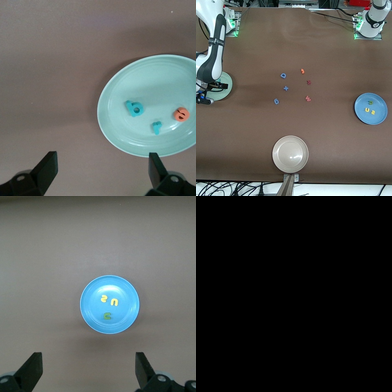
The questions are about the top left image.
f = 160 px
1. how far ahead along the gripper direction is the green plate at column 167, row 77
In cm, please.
about 9.7 cm
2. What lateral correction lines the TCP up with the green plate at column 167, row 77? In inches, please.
right 3.7 in
